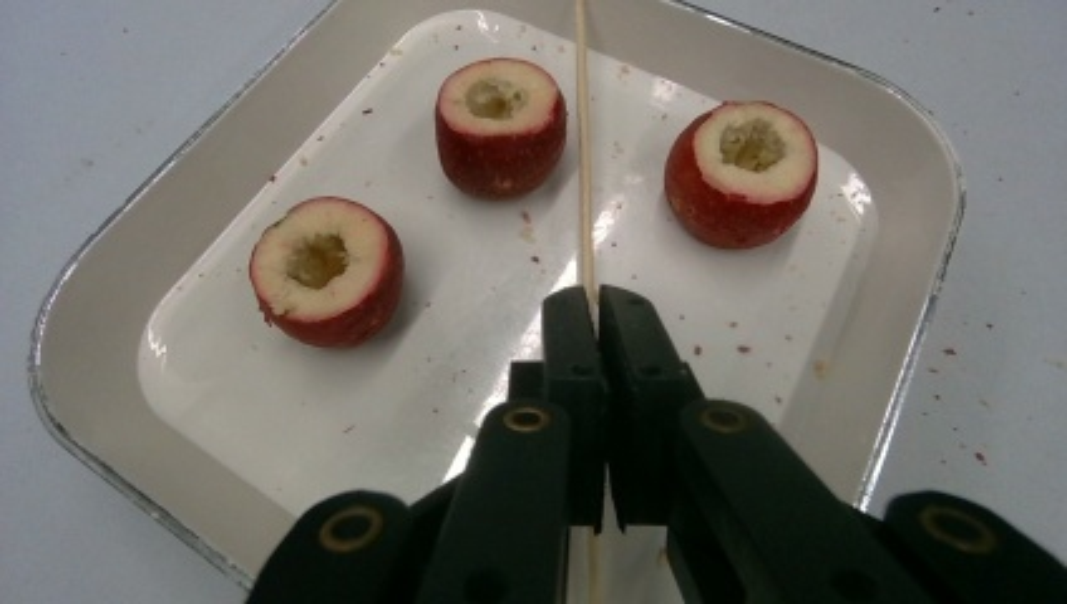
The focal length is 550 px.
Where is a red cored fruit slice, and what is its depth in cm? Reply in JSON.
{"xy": [743, 159], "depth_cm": 11.9}
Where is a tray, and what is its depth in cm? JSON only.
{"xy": [235, 421], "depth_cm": 11.2}
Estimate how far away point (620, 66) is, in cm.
14.6
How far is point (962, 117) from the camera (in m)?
0.14
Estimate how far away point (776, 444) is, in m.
0.06
